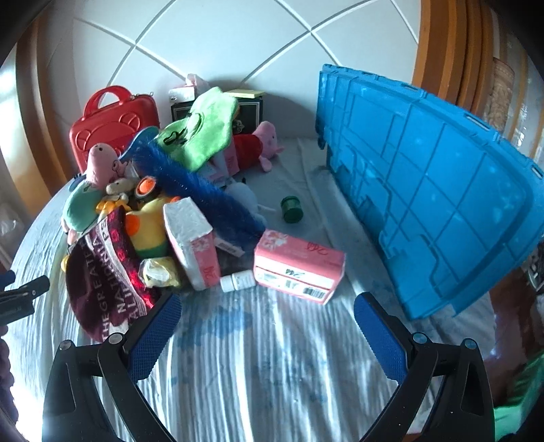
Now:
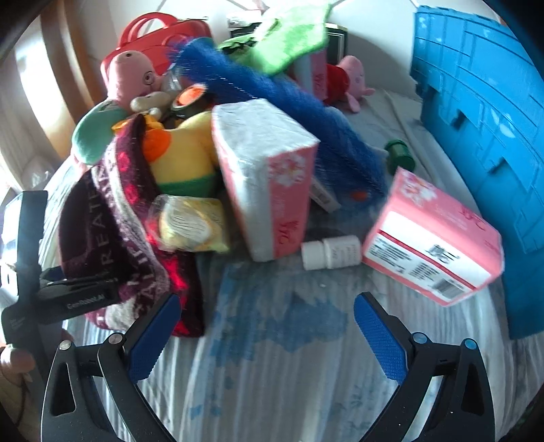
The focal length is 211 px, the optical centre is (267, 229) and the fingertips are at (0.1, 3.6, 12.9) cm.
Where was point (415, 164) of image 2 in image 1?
[303, 212]
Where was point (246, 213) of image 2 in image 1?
[185, 266]
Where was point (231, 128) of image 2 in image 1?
[173, 223]
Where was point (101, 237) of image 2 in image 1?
[96, 282]
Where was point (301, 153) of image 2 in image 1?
[205, 237]
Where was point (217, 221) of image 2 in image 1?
[172, 270]
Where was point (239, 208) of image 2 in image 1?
[182, 263]
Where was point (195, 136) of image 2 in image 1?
[153, 218]
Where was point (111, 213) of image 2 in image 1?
[103, 265]
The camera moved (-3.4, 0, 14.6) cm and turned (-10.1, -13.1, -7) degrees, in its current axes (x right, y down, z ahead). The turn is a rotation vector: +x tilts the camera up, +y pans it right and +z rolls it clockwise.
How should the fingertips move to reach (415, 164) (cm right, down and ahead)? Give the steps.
Match in image 1: (303, 212)
Lens distortion: too large to triangulate
Depth by eye ~ 22.5 cm
Right of the camera ~ 20.1 cm
Down from the camera ~ -8.9 cm
From the fingertips = (right, down, depth) - fingertips = (20.1, -8.9, 22.5) - (0.1, 3.6, 12.9) = (20.0, -12.5, 9.6) cm
Between the fingers? no
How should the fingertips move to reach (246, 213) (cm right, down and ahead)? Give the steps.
Match in image 1: (185, 266)
Lens distortion: too large to triangulate
Depth by eye ~ 14.2 cm
Right of the camera = (x - centre x) * depth / focal length = (246 - 267) * 14.2 / 211 = -1.4 cm
Down from the camera = (y - centre y) * depth / focal length = (213 - 229) * 14.2 / 211 = -1.1 cm
From the fingertips = (right, down, depth) - fingertips = (-1.4, -1.1, 14.2) - (0.1, 3.6, 12.9) = (-1.5, -4.7, 1.3) cm
Between the fingers? no
